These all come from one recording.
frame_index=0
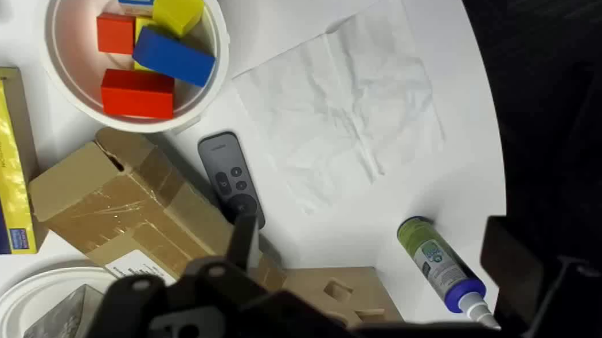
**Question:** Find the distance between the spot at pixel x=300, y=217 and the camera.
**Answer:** Around 552 millimeters.

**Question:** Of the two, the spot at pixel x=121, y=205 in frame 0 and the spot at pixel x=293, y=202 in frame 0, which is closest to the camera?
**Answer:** That's the spot at pixel x=121, y=205 in frame 0.

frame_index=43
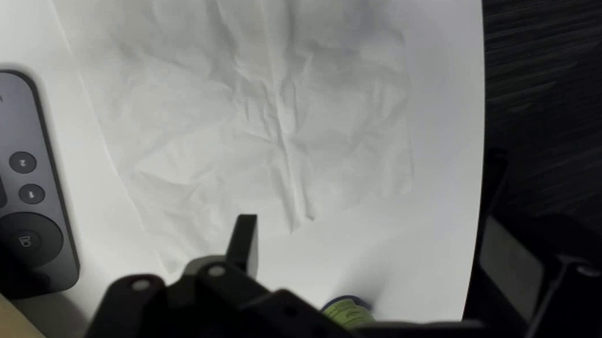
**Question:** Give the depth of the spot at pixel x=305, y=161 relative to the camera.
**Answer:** Roughly 302 millimeters.

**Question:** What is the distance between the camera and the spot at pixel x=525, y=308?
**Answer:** Around 131 millimeters.

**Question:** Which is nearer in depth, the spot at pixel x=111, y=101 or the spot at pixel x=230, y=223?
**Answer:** Going with the spot at pixel x=111, y=101.

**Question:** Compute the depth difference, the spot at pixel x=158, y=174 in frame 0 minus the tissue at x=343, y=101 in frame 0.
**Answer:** Estimated -80 millimeters.

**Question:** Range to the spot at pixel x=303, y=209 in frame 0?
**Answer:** Maybe 547 millimeters.

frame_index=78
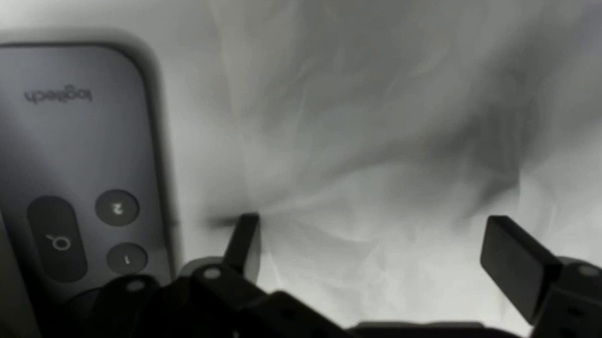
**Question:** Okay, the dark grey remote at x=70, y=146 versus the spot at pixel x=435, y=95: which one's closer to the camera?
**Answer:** Closer: the dark grey remote at x=70, y=146

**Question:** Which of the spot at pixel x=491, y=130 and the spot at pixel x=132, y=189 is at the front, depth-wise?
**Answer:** The spot at pixel x=132, y=189, it seems.

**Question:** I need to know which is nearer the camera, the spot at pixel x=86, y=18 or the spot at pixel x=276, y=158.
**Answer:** I'd say the spot at pixel x=86, y=18.

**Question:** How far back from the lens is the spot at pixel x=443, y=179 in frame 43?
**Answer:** Its depth is about 358 millimeters.

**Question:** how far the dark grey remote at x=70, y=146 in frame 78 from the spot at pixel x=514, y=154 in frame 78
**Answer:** It comes to 161 millimeters.

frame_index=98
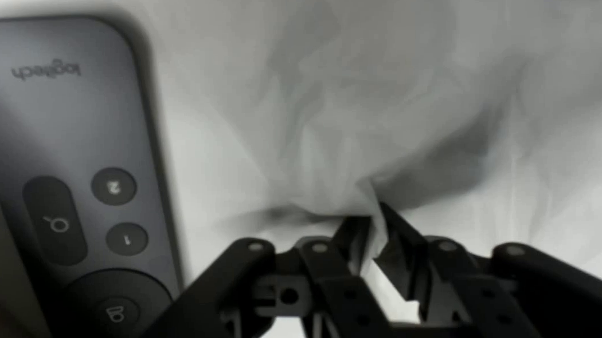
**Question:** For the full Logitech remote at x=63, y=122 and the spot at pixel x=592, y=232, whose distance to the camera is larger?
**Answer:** It would be the spot at pixel x=592, y=232.

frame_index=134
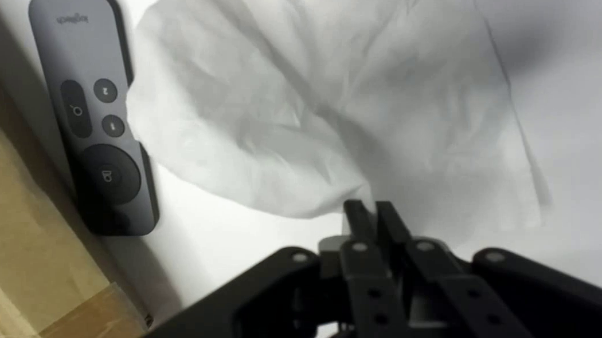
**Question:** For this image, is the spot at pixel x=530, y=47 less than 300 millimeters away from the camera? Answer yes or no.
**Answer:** yes

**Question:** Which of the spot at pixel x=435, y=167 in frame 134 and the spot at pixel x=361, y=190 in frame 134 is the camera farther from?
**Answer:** That's the spot at pixel x=435, y=167 in frame 134.

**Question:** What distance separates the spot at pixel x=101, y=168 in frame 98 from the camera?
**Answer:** 125 millimeters or so.

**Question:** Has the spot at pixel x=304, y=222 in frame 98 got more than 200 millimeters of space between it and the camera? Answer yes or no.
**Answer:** no

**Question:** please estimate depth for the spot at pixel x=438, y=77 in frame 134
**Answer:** Approximately 207 millimeters.

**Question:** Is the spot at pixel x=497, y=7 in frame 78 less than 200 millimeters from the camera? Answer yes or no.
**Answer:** yes

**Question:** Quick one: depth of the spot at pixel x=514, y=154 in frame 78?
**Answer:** Depth: 172 millimeters.

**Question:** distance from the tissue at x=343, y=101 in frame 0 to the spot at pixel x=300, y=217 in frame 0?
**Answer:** Roughly 163 millimeters.

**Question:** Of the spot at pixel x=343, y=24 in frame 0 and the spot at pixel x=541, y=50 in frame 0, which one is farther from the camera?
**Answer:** It's the spot at pixel x=541, y=50 in frame 0.

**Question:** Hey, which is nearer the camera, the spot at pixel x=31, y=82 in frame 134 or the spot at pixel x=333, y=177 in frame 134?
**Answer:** The spot at pixel x=333, y=177 in frame 134.

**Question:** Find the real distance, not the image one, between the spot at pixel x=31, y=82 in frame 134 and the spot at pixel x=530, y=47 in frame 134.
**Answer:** Approximately 265 millimeters.

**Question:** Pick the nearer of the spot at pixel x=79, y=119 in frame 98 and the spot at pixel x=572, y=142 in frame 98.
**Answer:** Looks like the spot at pixel x=79, y=119 in frame 98.

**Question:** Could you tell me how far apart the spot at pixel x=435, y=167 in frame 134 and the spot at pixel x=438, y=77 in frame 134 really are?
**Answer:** ~44 millimeters

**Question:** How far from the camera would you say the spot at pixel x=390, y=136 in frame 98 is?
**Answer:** Estimated at 154 millimeters.

